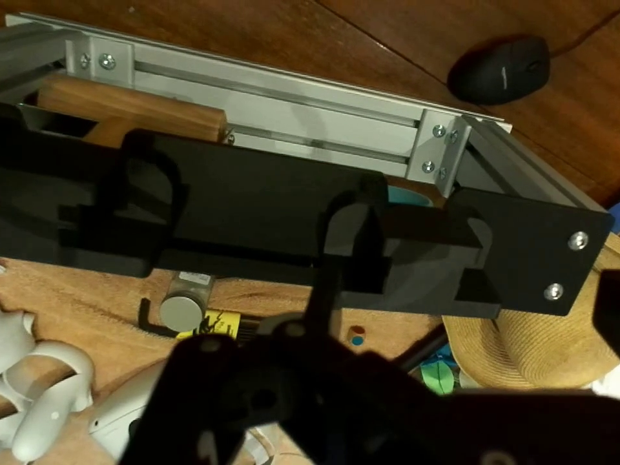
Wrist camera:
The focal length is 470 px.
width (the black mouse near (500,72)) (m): 0.059
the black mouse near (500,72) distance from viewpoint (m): 0.486
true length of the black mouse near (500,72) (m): 0.107
